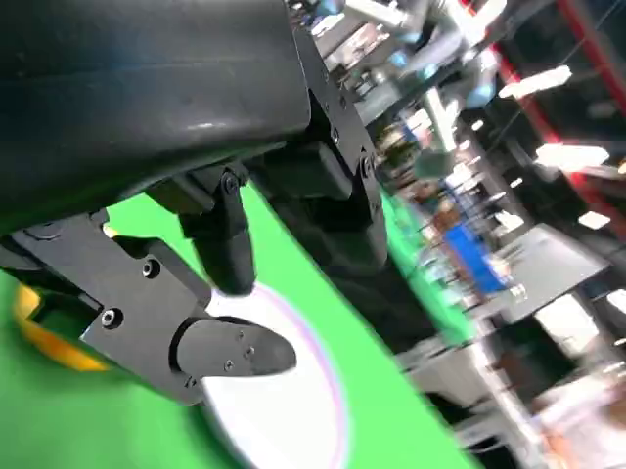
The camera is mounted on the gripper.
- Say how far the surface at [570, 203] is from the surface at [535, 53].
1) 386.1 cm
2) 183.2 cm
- 2
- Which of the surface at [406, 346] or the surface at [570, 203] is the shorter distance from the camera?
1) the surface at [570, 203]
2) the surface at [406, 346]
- 2
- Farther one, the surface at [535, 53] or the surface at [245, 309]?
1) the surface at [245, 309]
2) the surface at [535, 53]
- 2
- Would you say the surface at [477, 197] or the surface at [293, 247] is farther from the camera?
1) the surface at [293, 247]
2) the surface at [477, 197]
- 2
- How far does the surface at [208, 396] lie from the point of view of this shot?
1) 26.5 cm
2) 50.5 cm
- 1
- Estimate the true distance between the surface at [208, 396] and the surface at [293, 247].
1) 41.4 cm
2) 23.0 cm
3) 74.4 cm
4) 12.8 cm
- 1
